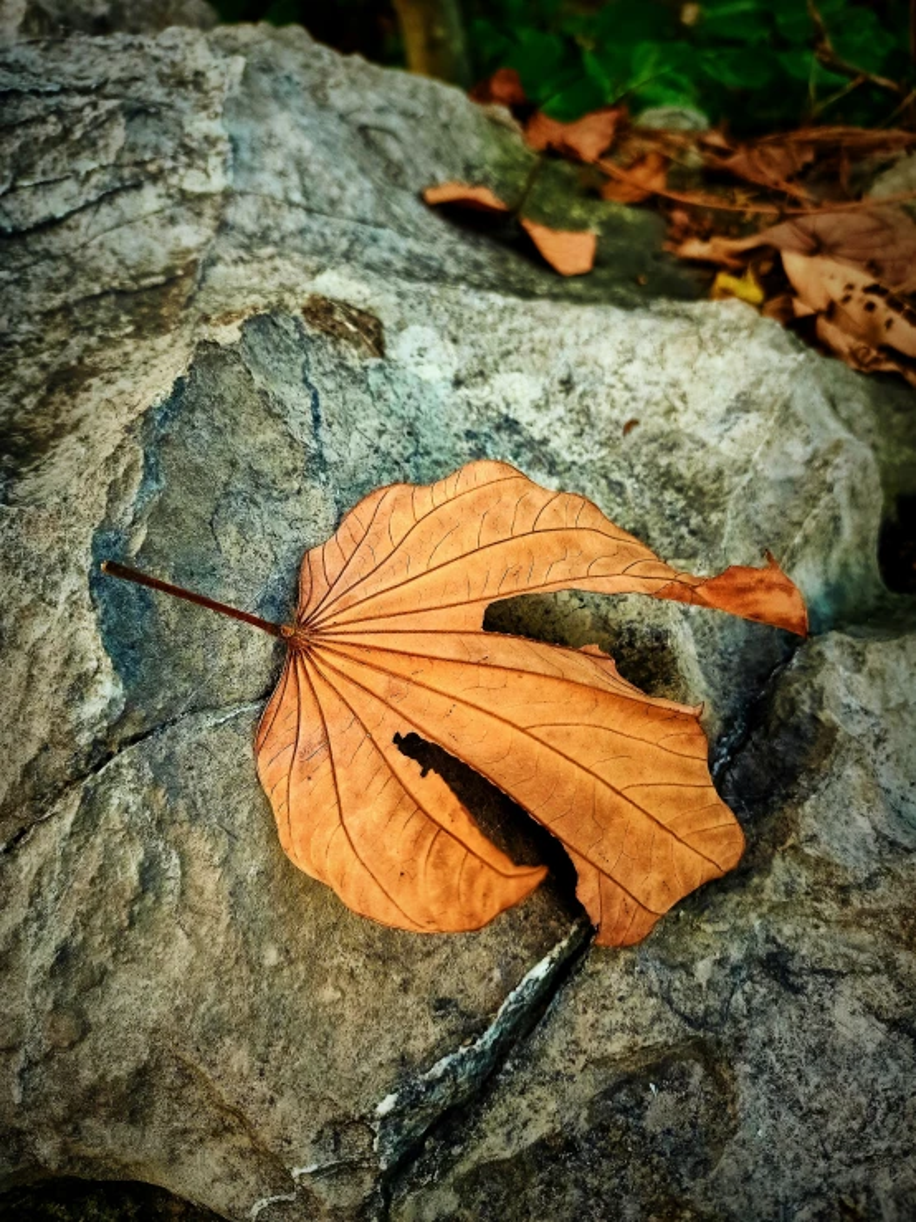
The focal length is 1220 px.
Q1. Estimate the actual length of the leaf stem near (190, 597). Round it. Answer in a sentence.
A1. Judging from the image, the leaf stem near (190, 597) is about 2 in long.

Q2. What's the range from the camera to the leaf stem near (190, 597)? Round it. Answer in a sentence.
A2. In this image, the depth of the leaf stem near (190, 597) is roughly 13 in.

